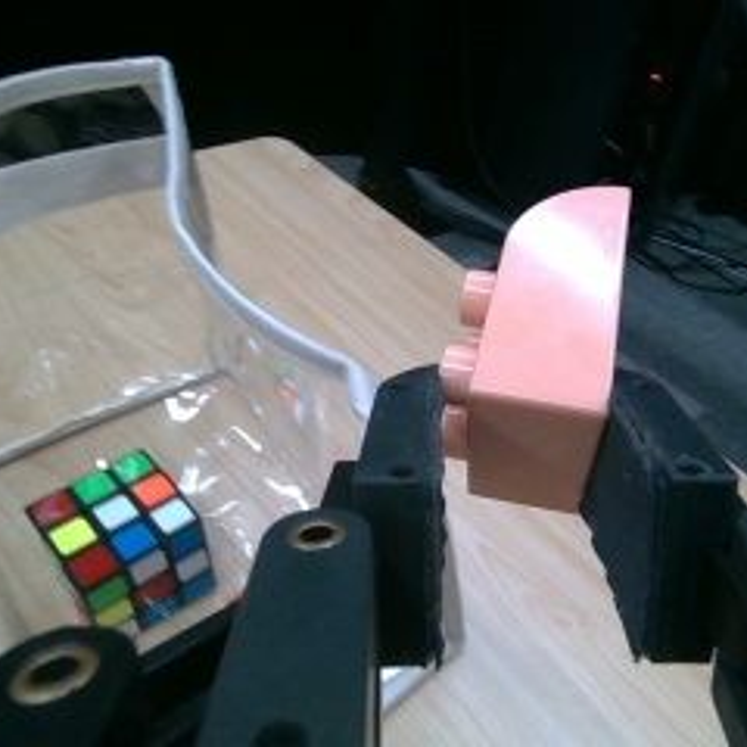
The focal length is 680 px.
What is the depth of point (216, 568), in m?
0.348
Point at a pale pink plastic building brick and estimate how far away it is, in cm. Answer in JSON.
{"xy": [527, 378], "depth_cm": 9.3}
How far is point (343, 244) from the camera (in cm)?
58.5
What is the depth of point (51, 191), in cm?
31.0
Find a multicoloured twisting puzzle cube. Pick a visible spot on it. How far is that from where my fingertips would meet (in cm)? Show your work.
Where the fingertips would meet: at (513, 413), depth ≈ 11.2 cm
Multicoloured twisting puzzle cube: at (119, 524), depth ≈ 29.4 cm
Ahead = object depth − fingertip depth = 29.4 − 11.2 = 18.2 cm
Right of the fingertips ≈ -15.7 cm
Down from the fingertips ≈ 5.9 cm
Total distance = √(ahead² + right² + down²) = √(18.2² + (-15.7)² + 5.9²) = 24.7 cm
